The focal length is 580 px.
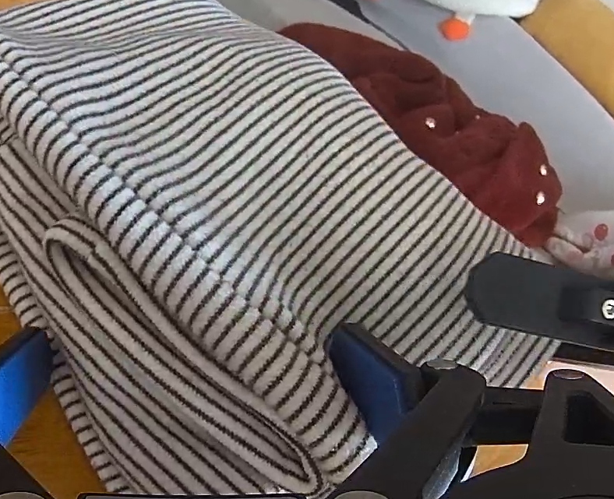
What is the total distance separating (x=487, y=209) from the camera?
0.78m

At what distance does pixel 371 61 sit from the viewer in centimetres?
98.0

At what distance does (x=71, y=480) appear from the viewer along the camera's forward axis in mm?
130

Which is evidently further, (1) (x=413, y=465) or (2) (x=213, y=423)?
(2) (x=213, y=423)

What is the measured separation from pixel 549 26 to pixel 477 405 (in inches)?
64.77

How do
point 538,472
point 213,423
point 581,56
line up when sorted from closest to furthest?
point 538,472
point 213,423
point 581,56

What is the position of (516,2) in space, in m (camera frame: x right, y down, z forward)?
(0.616, -0.661, 1.462)

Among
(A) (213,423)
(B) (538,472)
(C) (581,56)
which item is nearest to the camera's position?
(B) (538,472)

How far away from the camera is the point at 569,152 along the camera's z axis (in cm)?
134.2

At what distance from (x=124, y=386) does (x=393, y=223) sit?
90 mm

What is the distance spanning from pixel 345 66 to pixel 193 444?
2.999 ft

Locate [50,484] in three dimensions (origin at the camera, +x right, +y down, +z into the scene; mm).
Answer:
(-60, 59, 125)

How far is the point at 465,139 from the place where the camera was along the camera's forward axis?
0.85 meters

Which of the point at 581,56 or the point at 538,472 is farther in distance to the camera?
the point at 581,56

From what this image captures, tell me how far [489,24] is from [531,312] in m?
1.52

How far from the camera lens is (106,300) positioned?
13.3 centimetres

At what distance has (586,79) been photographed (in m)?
1.39

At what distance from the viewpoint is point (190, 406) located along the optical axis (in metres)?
0.13

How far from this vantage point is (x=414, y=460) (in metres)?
0.07

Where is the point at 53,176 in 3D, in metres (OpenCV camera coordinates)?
(-0.062, -0.018, 0.133)

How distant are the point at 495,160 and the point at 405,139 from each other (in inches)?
5.55

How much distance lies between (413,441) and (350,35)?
104.7 centimetres

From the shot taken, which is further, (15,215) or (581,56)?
(581,56)
